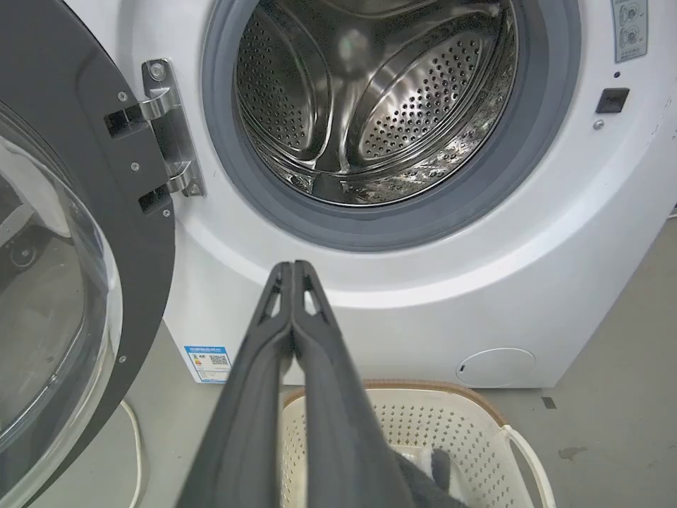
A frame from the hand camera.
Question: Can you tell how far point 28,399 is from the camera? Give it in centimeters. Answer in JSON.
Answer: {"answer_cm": 26.6}

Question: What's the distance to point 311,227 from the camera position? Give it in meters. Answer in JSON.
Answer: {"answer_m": 0.416}

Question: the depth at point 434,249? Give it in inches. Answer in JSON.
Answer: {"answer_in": 17.2}

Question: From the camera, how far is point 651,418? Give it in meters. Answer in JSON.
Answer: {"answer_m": 0.595}

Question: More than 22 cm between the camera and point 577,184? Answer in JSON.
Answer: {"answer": true}

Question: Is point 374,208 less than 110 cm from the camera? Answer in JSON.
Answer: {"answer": true}

